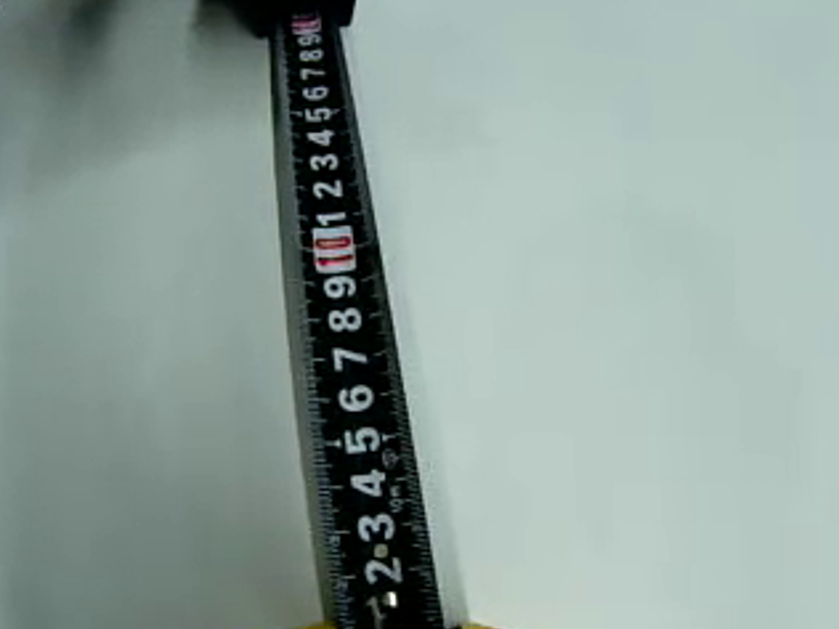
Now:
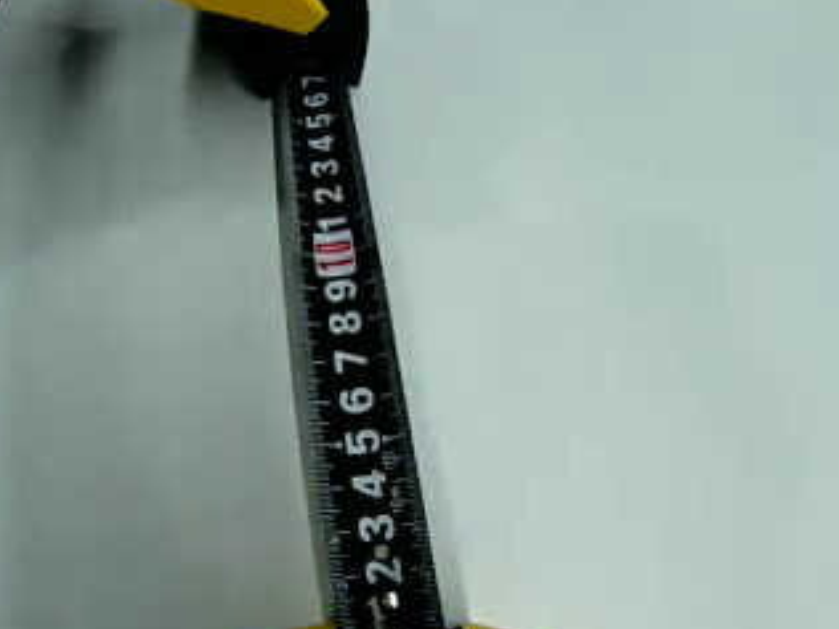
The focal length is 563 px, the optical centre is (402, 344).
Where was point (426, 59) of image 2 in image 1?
[412, 10]
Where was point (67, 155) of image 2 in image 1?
[78, 97]
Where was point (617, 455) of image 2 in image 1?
[590, 354]
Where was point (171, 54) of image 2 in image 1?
[176, 8]
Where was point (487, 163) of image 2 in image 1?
[466, 96]
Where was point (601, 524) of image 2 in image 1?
[575, 419]
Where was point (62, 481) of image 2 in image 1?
[58, 384]
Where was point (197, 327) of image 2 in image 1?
[194, 238]
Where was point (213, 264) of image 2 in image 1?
[211, 183]
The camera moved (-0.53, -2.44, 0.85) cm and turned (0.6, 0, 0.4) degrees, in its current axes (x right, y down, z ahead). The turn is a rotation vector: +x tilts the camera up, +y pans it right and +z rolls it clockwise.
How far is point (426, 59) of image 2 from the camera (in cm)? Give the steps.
Match in image 1: (412, 10)
Lens distortion: too large to triangulate
Depth by eye ≈ 17.3 cm
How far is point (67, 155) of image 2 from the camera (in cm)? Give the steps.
Match in image 1: (78, 97)
Lens distortion: too large to triangulate
Depth by eye ≈ 16.6 cm
